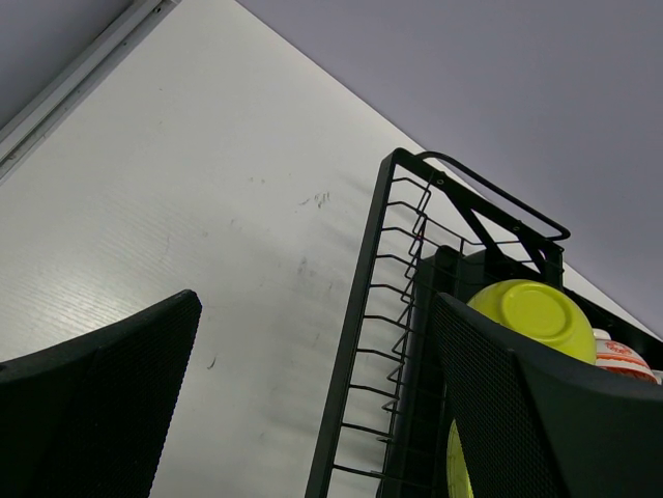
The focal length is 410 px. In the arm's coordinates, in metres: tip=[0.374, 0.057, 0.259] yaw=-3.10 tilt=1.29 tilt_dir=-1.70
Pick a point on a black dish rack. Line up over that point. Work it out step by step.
Black dish rack: pixel (380, 446)
Spot straight below the gripper: (183, 358)
Gap right in the image ≈ 0.208 m
Gap up in the image ≈ -0.078 m
Image right, in the arm's axes = (cos(yaw), sin(yaw)) = (cos(-3.10), sin(-3.10)) = (-0.999, -0.042)
Image up, in the arm's axes = (-sin(yaw), cos(yaw)) = (0.042, -0.999)
Move = gap right × image right + gap up × image up = 0.208 × (-0.999, -0.042) + (-0.078) × (0.042, -0.999) = (-0.211, 0.069) m
Goal = tip + move = (0.374, 0.057) + (-0.211, 0.069) = (0.163, 0.126) m
Length of the move = √((-0.211)² + 0.069²) = 0.222 m
Lined up to begin with (within 0.02 m)? 0.222 ≥ 0.02, so no
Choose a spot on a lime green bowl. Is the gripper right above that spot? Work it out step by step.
Lime green bowl: pixel (528, 306)
Spot straight below the gripper: (183, 358)
Gap right in the image ≈ 0.212 m
Gap up in the image ≈ 0.034 m
Image right, in the arm's axes = (cos(yaw), sin(yaw)) = (cos(-3.10), sin(-3.10)) = (-0.999, -0.042)
Image up, in the arm's axes = (-sin(yaw), cos(yaw)) = (0.042, -0.999)
Move = gap right × image right + gap up × image up = 0.212 × (-0.999, -0.042) + 0.034 × (0.042, -0.999) = (-0.210, -0.043) m
Goal = tip + move = (0.374, 0.057) + (-0.210, -0.043) = (0.164, 0.014) m
Length of the move = √((-0.210)² + (-0.043)²) = 0.214 m
Lined up (within 0.02 m)? 0.214 ≥ 0.02, so no
